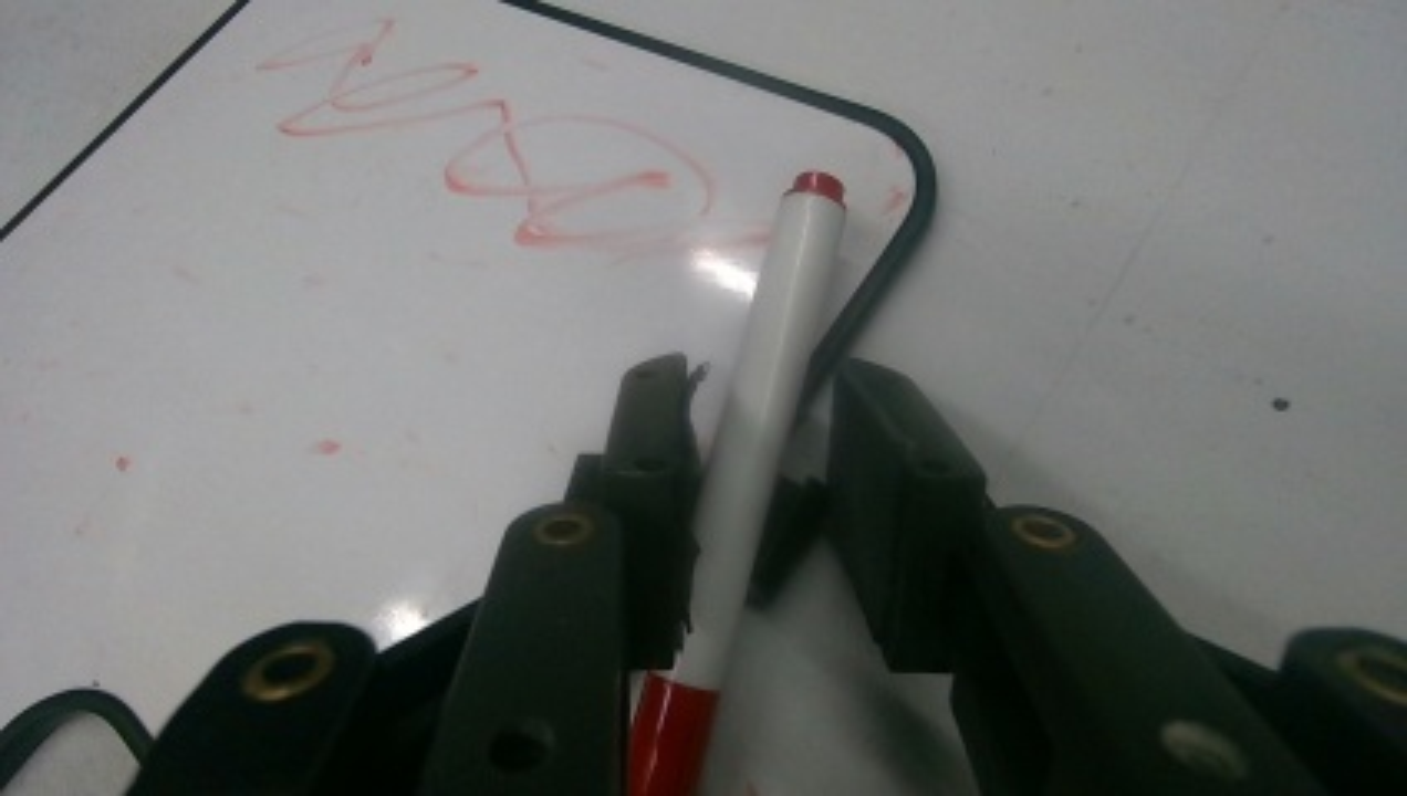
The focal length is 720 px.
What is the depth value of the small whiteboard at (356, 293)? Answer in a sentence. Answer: The small whiteboard at (356, 293) sits about 14.7 centimetres away.
